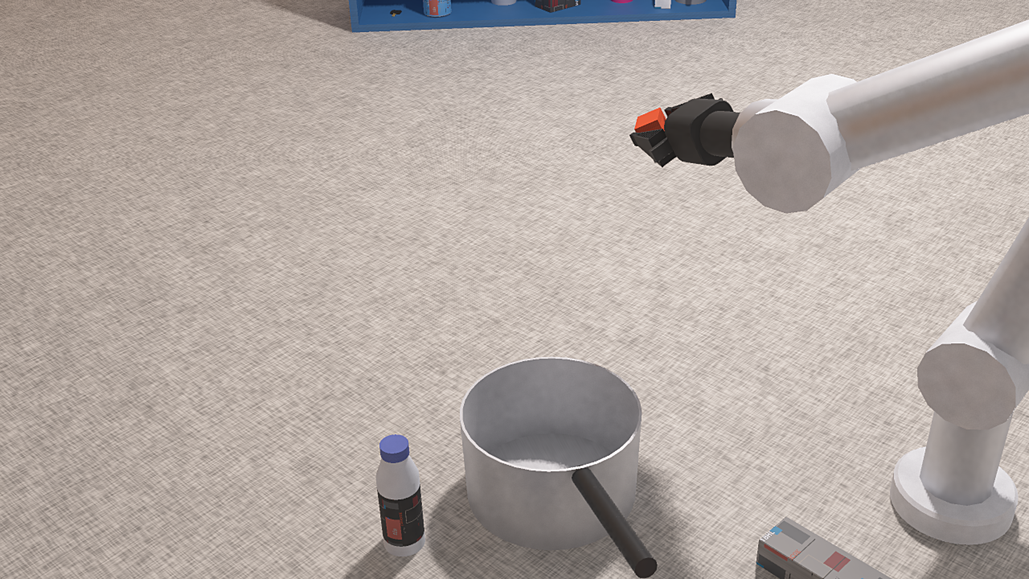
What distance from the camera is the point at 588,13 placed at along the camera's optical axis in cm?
264.3

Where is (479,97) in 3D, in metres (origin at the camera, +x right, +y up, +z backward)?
(-0.072, 0.392, -2.267)

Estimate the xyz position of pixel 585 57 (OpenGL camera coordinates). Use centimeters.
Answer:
(15.7, 51.2, -244.5)

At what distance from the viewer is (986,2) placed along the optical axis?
105.96 inches

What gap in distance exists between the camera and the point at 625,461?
1177 mm

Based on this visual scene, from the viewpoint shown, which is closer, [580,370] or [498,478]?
[498,478]

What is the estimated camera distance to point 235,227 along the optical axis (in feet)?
5.990

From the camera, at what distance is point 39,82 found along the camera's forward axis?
7.882 ft

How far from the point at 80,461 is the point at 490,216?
76.8 cm

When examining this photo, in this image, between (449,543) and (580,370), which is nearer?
(449,543)

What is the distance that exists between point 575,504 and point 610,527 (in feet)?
0.400

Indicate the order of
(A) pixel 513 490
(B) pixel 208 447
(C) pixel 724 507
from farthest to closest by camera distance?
(B) pixel 208 447, (C) pixel 724 507, (A) pixel 513 490

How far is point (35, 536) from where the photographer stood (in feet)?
4.048

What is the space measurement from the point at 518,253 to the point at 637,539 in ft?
2.554

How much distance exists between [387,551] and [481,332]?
0.425m

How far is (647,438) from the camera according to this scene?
4.425 feet

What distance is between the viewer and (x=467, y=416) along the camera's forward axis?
1.251 m
